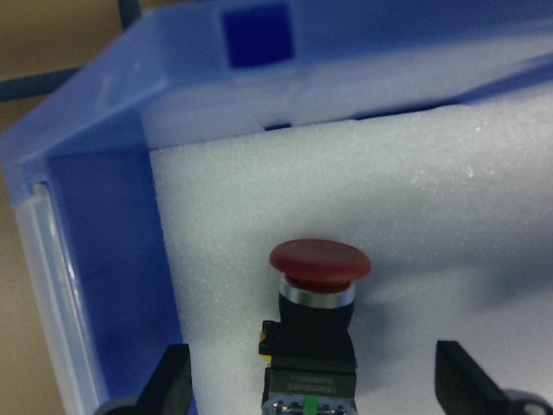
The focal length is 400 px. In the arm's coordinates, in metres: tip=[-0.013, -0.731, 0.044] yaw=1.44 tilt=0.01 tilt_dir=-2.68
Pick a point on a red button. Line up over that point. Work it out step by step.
Red button: at (317, 265)
Where the gripper would land: (309, 352)
Offset right in the picture ≈ 0.002 m
Offset up in the picture ≈ 0.040 m
Picture right, in the arm's axes = (cos(yaw), sin(yaw)) = (cos(1.44), sin(1.44)) = (0.130, 0.991)
Picture up, in the arm's axes = (-sin(yaw), cos(yaw)) = (-0.991, 0.130)
Move = offset right * picture right + offset up * picture up = 0.002 * (0.130, 0.991) + 0.040 * (-0.991, 0.130) = (-0.039, 0.007) m
Goal = tip + move = (-0.013, -0.731) + (-0.039, 0.007) = (-0.052, -0.724) m
Distance to move = sqrt((-0.039)^2 + 0.007^2) = 0.040 m
Lined up before moving (within 0.02 m)? 0.040 >= 0.02, so no
